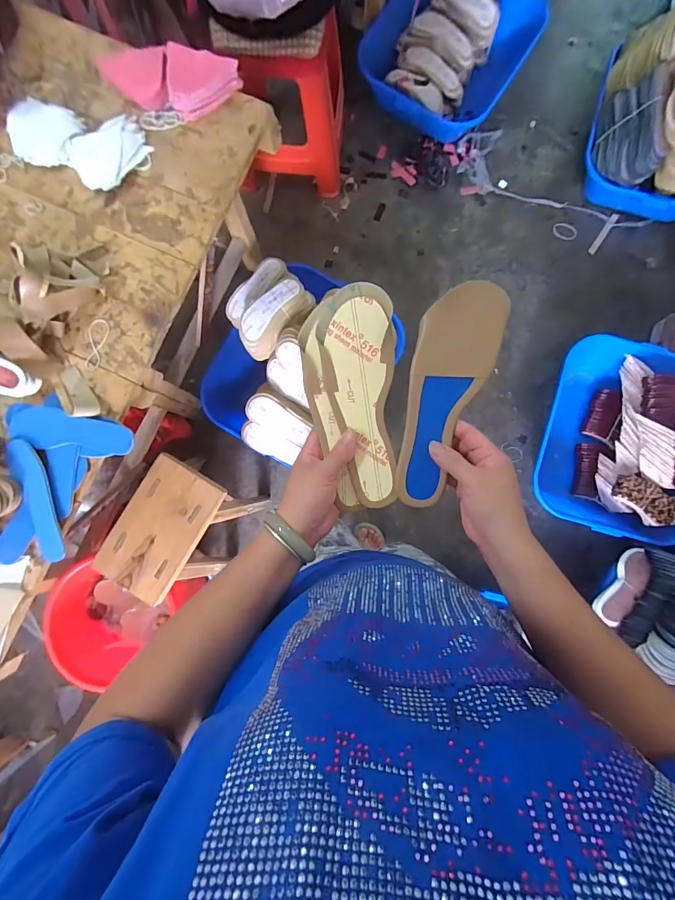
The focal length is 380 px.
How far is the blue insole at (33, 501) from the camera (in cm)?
67.4
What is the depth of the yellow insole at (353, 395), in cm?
40.4
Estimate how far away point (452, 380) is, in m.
0.387
